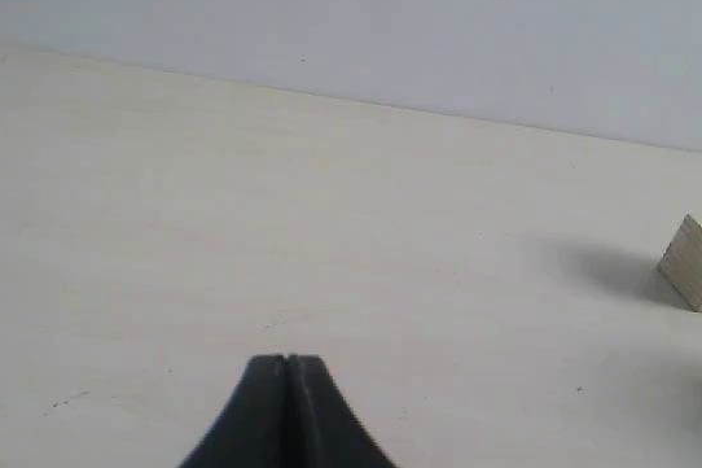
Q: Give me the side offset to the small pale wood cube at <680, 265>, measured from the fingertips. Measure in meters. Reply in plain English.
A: Relative to the jaws, the side-to-side position of the small pale wood cube at <680, 265> is 0.283 meters right.
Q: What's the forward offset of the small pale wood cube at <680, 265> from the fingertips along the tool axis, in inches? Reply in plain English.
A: The along-axis distance from the fingertips to the small pale wood cube at <680, 265> works out to 12.8 inches.
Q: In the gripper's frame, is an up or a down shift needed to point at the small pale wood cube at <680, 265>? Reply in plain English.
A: To aim directly at the small pale wood cube at <680, 265>, the end effector must shift, in its own frame, down.
